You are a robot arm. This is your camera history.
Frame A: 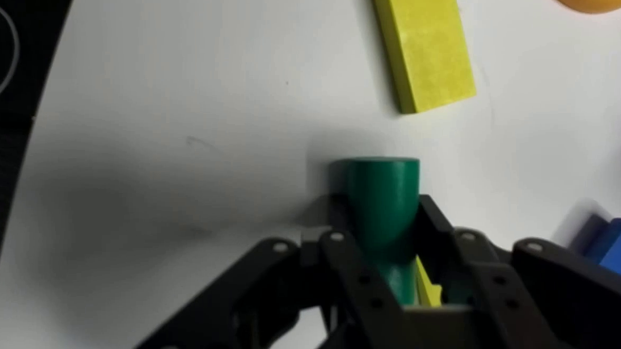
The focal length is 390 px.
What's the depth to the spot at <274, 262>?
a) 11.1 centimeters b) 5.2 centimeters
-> a
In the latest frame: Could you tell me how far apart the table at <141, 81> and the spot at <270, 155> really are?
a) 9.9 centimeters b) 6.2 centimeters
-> b
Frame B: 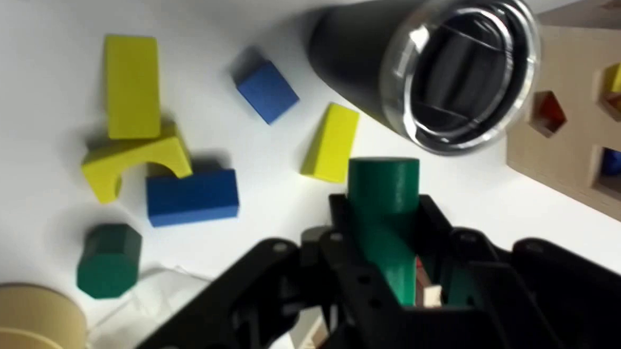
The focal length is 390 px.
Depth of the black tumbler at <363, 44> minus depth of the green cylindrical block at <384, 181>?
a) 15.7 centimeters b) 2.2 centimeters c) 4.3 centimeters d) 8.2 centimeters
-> c
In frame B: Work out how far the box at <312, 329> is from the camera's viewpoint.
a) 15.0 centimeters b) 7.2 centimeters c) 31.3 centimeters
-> c
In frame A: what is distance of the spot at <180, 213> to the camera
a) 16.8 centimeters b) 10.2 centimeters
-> a
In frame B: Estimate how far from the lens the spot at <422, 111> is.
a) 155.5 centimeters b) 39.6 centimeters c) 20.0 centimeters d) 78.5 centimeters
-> c
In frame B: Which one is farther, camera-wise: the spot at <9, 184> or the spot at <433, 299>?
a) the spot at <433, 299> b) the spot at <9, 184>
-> a
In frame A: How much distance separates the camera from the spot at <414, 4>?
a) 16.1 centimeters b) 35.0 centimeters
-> a
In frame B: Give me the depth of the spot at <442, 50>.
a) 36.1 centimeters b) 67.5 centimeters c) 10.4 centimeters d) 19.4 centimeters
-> d
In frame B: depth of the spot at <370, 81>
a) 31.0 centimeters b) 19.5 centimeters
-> b
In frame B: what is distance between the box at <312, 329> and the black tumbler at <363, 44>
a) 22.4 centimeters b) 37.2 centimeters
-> a
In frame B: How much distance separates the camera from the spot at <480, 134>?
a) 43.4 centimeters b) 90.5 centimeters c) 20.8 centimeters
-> c
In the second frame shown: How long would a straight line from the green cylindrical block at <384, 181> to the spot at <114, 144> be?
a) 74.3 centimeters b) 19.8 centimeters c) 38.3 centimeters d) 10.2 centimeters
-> b
